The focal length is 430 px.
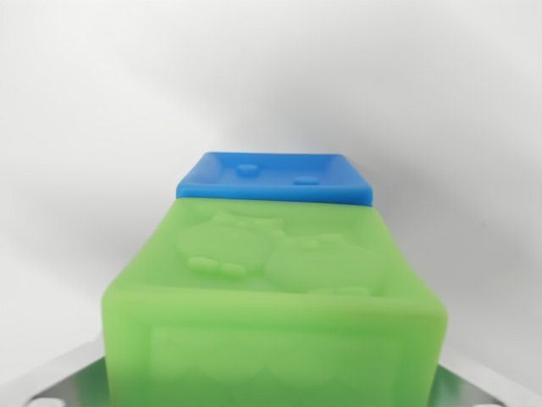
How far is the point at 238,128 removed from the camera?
163 millimetres

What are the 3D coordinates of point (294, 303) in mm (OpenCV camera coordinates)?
(3, 16, 71)

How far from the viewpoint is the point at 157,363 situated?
0.075 meters

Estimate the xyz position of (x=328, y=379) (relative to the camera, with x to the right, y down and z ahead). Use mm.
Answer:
(9, 31, 76)

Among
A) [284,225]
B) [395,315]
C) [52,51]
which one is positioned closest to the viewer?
[395,315]

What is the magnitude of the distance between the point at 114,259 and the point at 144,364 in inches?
4.46

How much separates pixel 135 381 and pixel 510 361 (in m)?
0.173

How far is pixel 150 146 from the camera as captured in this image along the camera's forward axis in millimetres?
165

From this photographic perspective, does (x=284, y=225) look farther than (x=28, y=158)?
No

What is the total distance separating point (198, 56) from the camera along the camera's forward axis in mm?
156

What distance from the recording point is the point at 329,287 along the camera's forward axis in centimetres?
7.6

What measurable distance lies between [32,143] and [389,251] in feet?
0.473

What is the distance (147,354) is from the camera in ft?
0.242

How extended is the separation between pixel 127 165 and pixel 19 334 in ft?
0.306

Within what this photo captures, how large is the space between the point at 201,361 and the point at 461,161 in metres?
0.130

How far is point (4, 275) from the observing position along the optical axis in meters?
0.181

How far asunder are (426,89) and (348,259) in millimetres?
99

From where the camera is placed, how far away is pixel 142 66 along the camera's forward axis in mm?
157

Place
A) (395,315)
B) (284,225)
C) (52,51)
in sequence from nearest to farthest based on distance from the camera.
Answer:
1. (395,315)
2. (284,225)
3. (52,51)

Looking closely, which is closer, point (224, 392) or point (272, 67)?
point (224, 392)

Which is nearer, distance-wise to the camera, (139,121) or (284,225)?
(284,225)

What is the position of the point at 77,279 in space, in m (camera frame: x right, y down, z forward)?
(-0.084, 0.031, 0.181)

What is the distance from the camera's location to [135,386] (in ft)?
0.251
